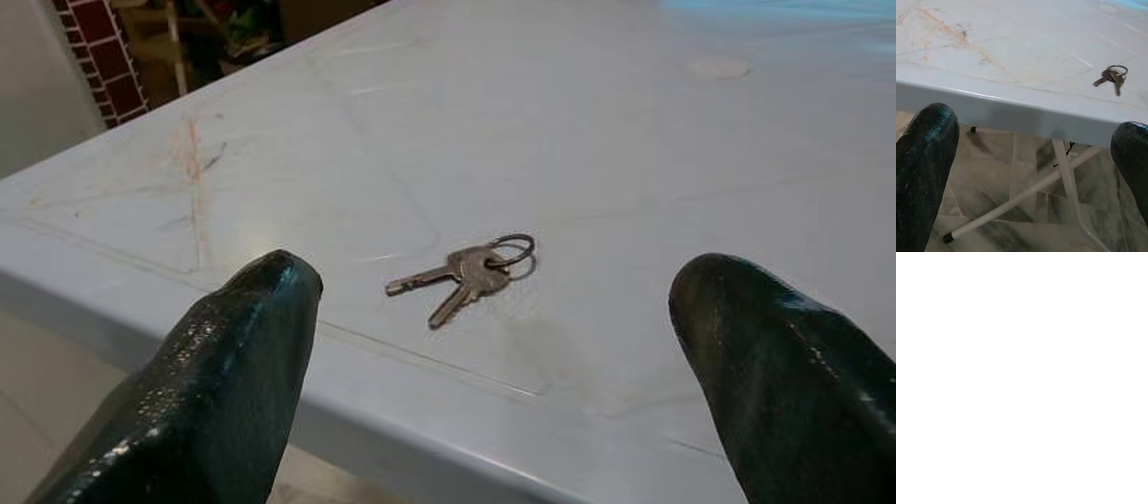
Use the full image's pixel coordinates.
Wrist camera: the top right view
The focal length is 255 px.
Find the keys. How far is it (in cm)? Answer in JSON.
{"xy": [1111, 76], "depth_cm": 33.5}
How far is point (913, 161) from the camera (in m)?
0.07
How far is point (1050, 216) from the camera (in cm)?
93.9
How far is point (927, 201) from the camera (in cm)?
7.1
